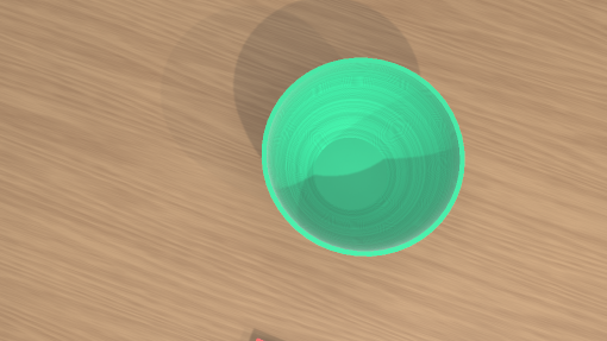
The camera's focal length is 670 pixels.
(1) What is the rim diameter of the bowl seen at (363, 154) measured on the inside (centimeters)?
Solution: Approximately 9 centimetres.
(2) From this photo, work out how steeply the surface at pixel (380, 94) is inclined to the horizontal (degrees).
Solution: Approximately 63 degrees.
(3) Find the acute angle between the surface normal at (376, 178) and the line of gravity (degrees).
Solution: Approximately 0 degrees.
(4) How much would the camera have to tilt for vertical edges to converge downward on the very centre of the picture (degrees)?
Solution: Approximately 11 degrees.
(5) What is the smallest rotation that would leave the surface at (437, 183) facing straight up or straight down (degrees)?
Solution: Approximately 66 degrees.
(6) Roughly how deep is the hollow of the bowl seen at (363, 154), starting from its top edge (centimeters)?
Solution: Approximately 5 centimetres.
